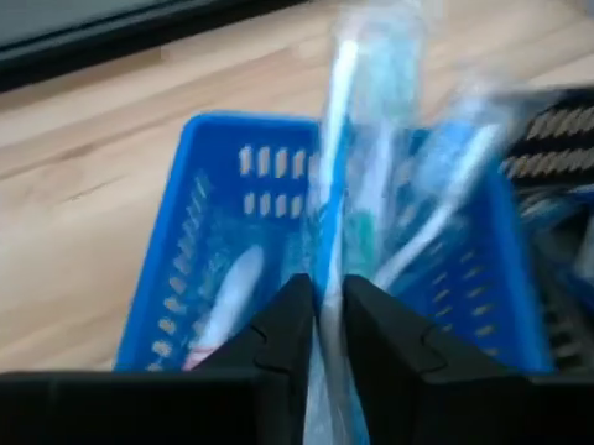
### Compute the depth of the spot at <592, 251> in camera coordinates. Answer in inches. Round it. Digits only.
7

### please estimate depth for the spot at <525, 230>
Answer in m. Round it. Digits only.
0.17

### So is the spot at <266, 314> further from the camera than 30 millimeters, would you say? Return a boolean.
true

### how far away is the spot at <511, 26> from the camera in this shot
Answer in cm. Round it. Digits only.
28

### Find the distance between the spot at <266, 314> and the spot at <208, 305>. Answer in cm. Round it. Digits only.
8

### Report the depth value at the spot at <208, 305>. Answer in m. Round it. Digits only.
0.15

